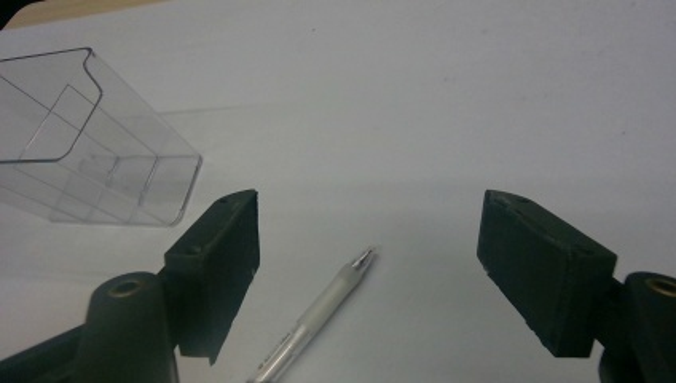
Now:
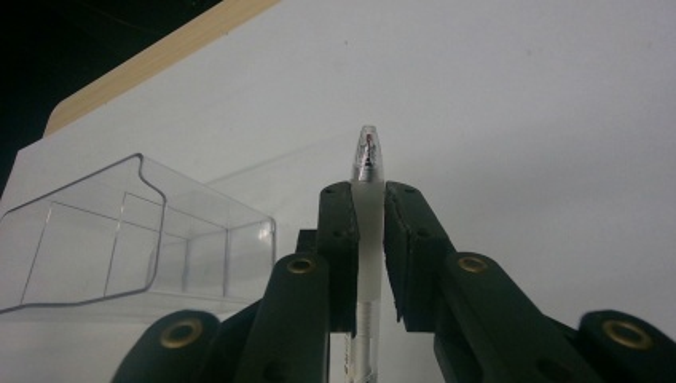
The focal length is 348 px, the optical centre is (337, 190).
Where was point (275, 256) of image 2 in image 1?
[192, 188]
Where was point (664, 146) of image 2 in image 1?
[510, 172]
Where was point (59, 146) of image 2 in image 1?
[19, 43]
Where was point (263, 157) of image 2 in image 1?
[212, 104]
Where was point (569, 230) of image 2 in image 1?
[426, 218]
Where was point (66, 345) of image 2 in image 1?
out of view
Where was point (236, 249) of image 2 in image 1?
[160, 175]
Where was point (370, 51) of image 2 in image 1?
[331, 42]
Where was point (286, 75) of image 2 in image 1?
[255, 41]
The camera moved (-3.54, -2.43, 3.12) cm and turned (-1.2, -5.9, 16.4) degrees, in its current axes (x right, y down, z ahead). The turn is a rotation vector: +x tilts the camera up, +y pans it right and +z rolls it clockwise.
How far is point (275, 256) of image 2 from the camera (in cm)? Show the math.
In image 1: (192, 188)
Lens distortion: small
Without the rotation = (192, 188) rotated by (1.2, 5.9, -16.4) degrees = (236, 216)
Shift in y = 216 − 256 = -40 px
Pixels from centre = 216 − 190 = 26 px
Depth = (focal length × move down − pixels from centre × move ahead) ÷ shift = (348 × (-2.43) − 26 × 3.12) ÷ (-40) = (-845.64 − 81.12) ÷ (-40) = -926.76 ÷ (-40) = 23.2 cm
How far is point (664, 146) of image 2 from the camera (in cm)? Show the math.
In image 1: (510, 172)
Lens distortion: small
Without the rotation = (510, 172) rotated by (1.2, 5.9, -16.4) degrees = (543, 107)
Shift in x = 543 − 664 = -121 px
Pixels from centre = 543 − 337 = 206 px
Depth = (focal length × move right − pixels from centre × move ahead) ÷ shift = (348 × (-3.54) − 206 × 3.12) ÷ (-121) = (-1231.92 − 642.72) ÷ (-121) = -1874.64 ÷ (-121) = 15.5 cm
